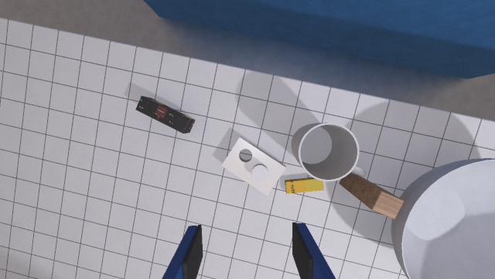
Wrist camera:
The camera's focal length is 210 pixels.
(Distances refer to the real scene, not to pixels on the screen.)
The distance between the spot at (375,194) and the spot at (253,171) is 0.165 metres.
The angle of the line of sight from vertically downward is 6 deg.
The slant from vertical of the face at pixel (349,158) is 0 deg.
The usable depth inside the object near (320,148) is 0.085 metres.
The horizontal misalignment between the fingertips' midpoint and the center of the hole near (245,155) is 0.024 metres.
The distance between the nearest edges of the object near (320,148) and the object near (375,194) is 0.004 metres.
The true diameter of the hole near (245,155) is 0.022 metres.
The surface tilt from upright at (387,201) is 90 deg.
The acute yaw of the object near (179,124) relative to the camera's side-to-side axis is 26 deg.
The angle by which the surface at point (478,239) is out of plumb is 49 deg.
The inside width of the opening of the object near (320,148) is 0.069 metres.
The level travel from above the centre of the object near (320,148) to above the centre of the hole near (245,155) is 0.111 metres.
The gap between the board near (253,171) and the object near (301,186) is 0.013 metres.
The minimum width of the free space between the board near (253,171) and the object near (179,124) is 0.078 metres.
